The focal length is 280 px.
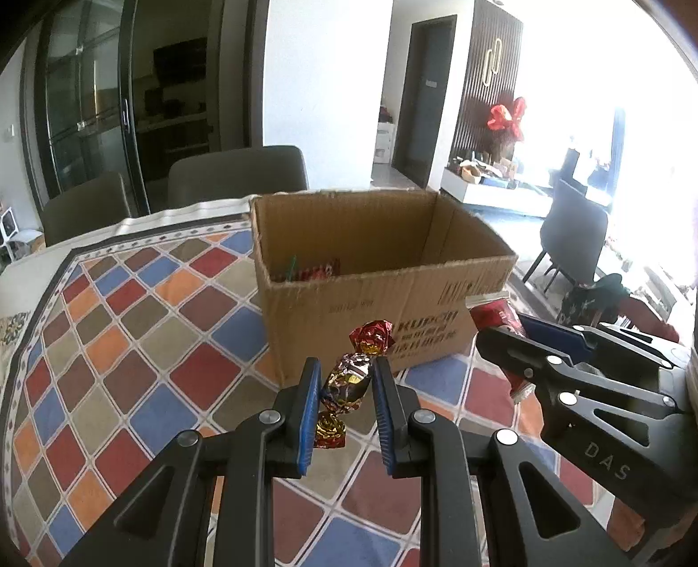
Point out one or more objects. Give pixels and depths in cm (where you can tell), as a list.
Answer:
- open cardboard box [371, 314]
- red packet [496, 316]: 13.2 cm
- foil-wrapped candy [349, 385]: 10.8 cm

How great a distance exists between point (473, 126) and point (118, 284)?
2.846 metres

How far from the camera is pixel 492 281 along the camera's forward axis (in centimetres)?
23.2

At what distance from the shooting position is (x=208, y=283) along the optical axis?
0.381 m

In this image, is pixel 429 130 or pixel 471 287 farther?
pixel 429 130

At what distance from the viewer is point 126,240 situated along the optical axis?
460 mm

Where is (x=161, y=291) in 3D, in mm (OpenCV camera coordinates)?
(-291, 10, 355)

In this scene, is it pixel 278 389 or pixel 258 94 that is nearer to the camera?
pixel 278 389

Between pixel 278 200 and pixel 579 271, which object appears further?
pixel 579 271

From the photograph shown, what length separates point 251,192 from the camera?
25.43 inches

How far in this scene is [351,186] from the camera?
4.950 ft

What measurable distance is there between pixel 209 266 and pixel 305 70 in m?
1.155

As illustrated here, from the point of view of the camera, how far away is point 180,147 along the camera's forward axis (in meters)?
2.447

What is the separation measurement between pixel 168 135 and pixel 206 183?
2825 mm

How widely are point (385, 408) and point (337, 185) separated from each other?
1.519 meters

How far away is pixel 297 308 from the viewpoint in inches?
6.86

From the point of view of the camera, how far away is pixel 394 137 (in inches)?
127.81

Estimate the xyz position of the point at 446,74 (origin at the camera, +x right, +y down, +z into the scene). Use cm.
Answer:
(100.9, -217.3, 209.8)
